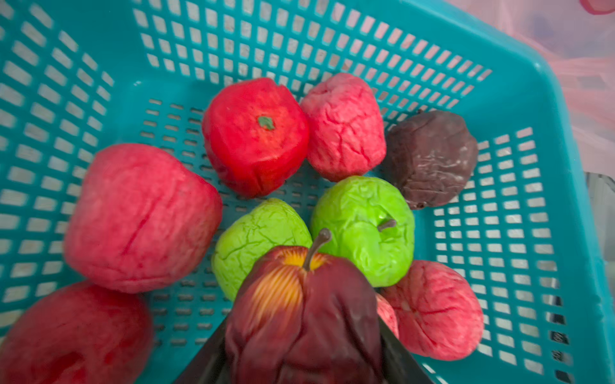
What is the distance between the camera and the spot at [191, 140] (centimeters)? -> 17.0
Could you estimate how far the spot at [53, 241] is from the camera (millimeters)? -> 122
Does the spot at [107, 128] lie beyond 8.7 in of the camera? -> No
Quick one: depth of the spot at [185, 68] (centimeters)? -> 16.5
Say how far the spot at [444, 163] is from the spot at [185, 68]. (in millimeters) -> 211
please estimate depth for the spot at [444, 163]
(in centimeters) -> 16.7
